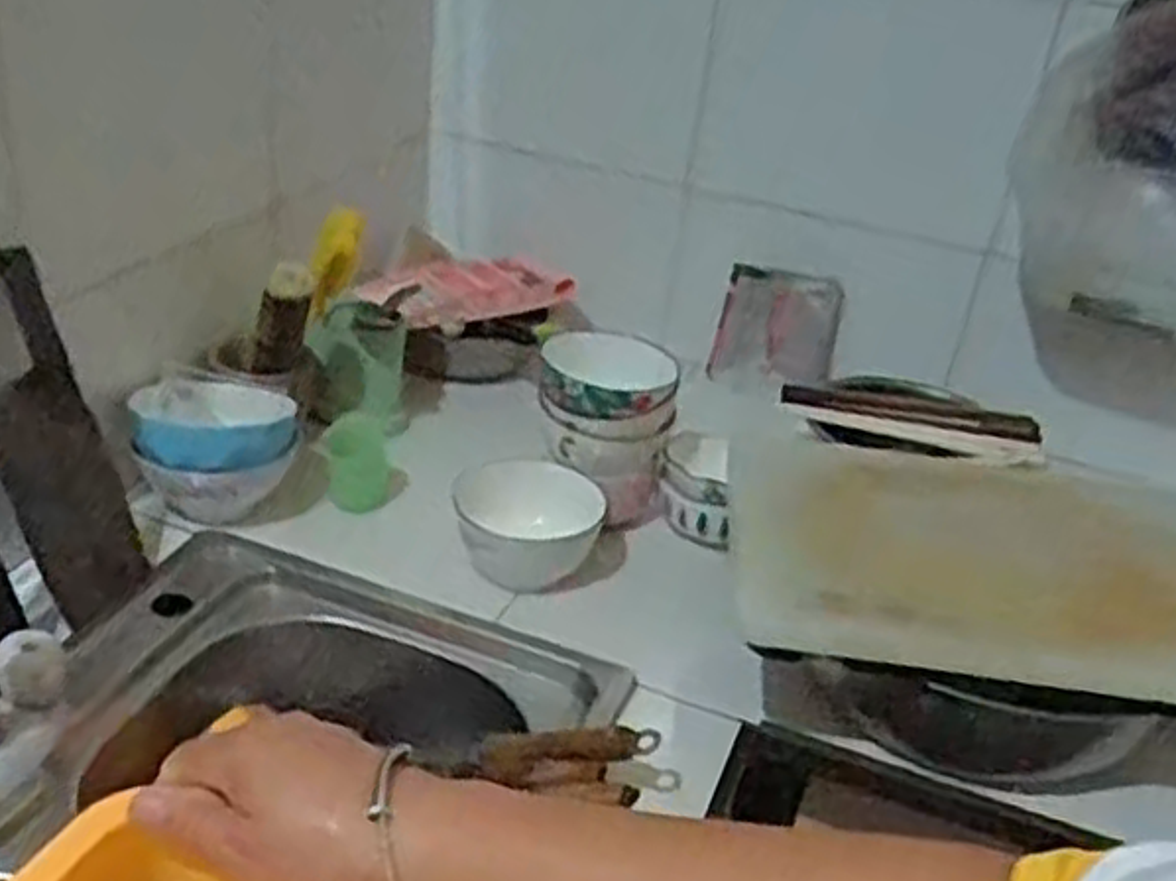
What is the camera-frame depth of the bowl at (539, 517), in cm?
106.1
